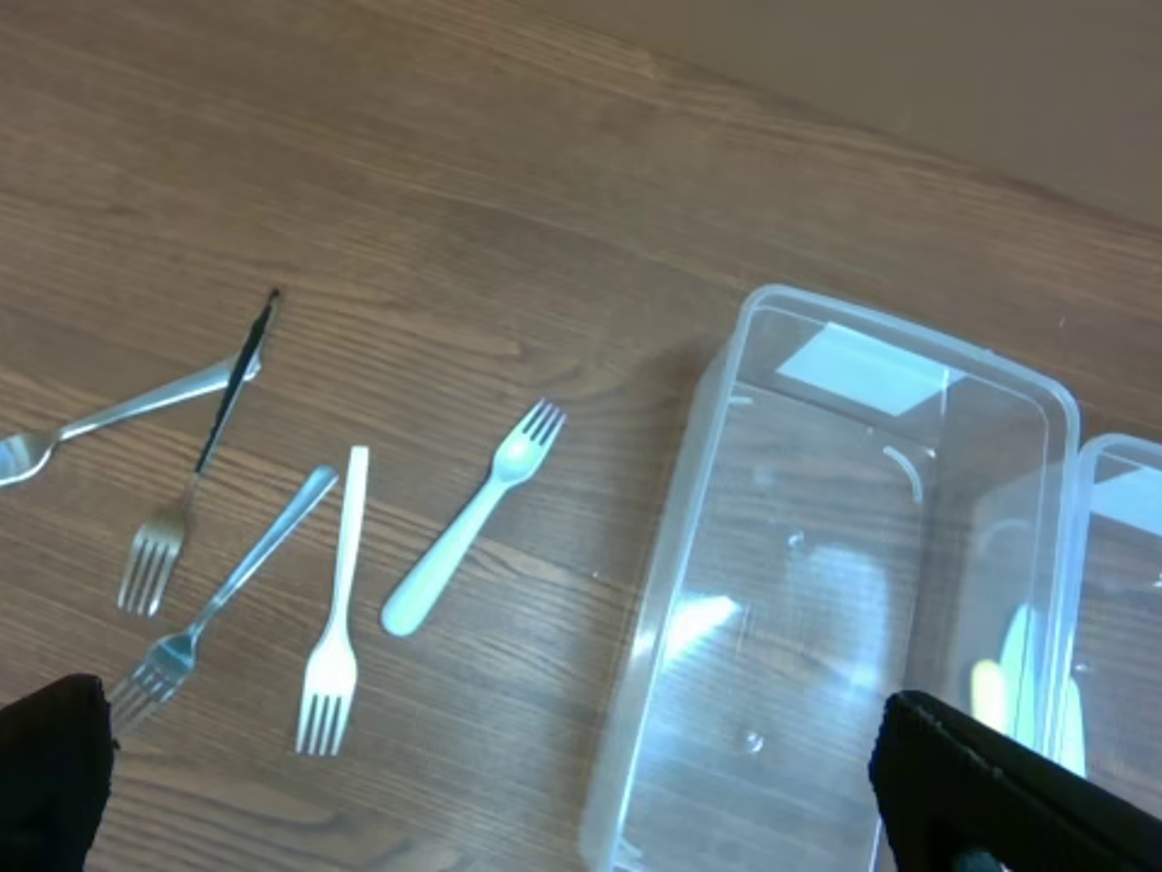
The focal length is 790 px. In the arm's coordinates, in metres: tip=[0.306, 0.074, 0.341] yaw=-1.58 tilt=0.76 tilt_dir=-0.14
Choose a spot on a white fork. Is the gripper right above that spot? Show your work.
White fork: at (330, 669)
Spot straight below the gripper: (415, 689)
Error right in the image: about -0.046 m
Error up in the image: about 0.010 m
Image right, in the arm's axes = (cos(yaw), sin(yaw)) = (cos(-1.58), sin(-1.58)) = (-0.009, -1.000)
Image up, in the arm's axes = (-sin(yaw), cos(yaw)) = (1.000, -0.009)
Move = error right * image right + error up * image up = -0.046 * (-0.009, -1.000) + 0.010 * (1.000, -0.009) = (0.010, 0.046) m
New position = tip + move = (0.306, 0.074) + (0.010, 0.046) = (0.316, 0.120) m
Distance to move = sqrt(0.010^2 + 0.046^2) = 0.047 m
Lined up (within 0.02 m)? 0.047 >= 0.02, so no
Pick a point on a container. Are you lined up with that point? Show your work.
Container: at (858, 572)
Spot straight below the gripper: (415, 689)
Error right in the image: about 0.262 m
Error up in the image: about 0.067 m
Image right, in the arm's axes = (cos(yaw), sin(yaw)) = (cos(-1.58), sin(-1.58)) = (-0.009, -1.000)
Image up, in the arm's axes = (-sin(yaw), cos(yaw)) = (1.000, -0.009)
Move = error right * image right + error up * image up = 0.262 * (-0.009, -1.000) + 0.067 * (1.000, -0.009) = (0.065, -0.263) m
New position = tip + move = (0.306, 0.074) + (0.065, -0.263) = (0.371, -0.189) m
Distance to move = sqrt(0.065^2 + (-0.263)^2) = 0.271 m
Lined up (within 0.02 m)? 0.271 >= 0.02, so no
